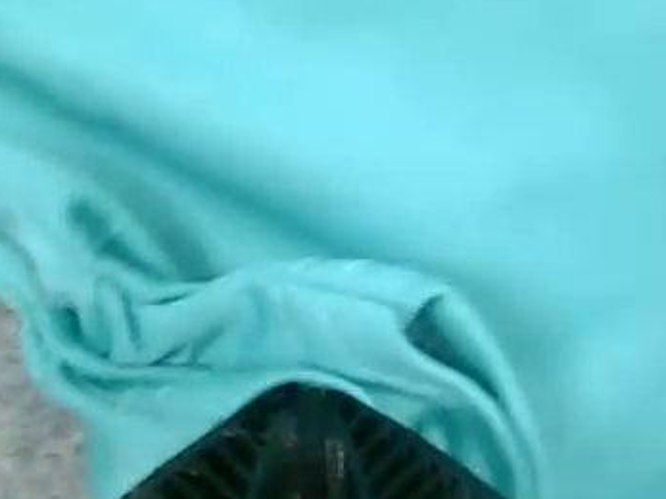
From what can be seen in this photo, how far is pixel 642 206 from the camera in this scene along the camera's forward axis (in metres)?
0.13

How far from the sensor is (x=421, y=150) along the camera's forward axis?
0.13 m

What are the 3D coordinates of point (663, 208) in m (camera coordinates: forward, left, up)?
(0.133, -0.051, 0.006)

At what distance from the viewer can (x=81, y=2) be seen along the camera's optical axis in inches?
5.05

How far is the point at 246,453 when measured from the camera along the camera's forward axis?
0.373ft

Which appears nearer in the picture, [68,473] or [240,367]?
[240,367]

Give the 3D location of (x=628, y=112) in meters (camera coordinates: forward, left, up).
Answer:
(0.129, -0.044, 0.020)

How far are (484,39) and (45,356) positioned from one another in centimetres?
8.4

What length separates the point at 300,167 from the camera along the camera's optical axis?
13.2cm

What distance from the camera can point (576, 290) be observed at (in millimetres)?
137

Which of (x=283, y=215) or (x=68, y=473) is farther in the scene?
(x=68, y=473)

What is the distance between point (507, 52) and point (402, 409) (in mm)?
58

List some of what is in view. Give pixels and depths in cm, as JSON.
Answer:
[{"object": "teal shirt", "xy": [544, 133], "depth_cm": 13.0}]

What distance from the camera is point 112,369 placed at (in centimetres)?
14.1

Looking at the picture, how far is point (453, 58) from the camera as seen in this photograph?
128 millimetres

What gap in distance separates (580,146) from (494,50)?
0.064ft

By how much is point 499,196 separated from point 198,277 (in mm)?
49
